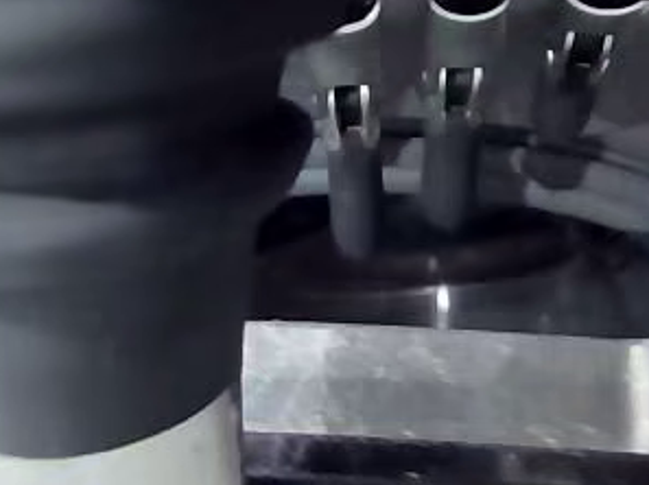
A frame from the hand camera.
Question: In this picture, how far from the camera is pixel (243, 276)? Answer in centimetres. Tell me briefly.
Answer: From where the picture was taken, pixel (243, 276) is about 8.3 centimetres away.

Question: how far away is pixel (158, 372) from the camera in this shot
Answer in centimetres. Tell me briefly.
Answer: From where the picture was taken, pixel (158, 372) is about 8.0 centimetres away.

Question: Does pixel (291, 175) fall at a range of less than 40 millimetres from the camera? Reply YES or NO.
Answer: NO.

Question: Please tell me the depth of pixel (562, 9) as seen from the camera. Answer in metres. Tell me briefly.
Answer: Pixel (562, 9) has a depth from the camera of 0.104 metres.

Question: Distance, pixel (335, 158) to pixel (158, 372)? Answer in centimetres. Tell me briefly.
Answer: The distance from pixel (335, 158) to pixel (158, 372) is 6.3 centimetres.

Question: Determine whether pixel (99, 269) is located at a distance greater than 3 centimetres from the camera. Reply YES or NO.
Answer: YES.

